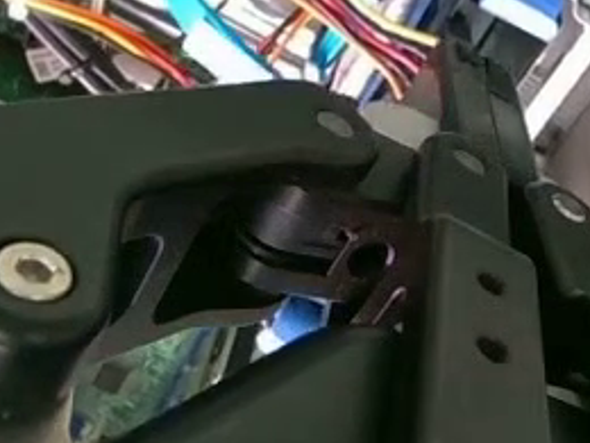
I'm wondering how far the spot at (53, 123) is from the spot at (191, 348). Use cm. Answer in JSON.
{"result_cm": 36.1}

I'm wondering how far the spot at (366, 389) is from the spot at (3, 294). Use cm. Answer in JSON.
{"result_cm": 3.3}

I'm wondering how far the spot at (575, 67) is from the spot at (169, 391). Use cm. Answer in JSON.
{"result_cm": 32.4}

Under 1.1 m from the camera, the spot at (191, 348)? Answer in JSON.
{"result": true}

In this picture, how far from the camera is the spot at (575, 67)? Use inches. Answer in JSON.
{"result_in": 7.5}

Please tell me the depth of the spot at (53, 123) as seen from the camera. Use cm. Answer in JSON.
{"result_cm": 9.2}

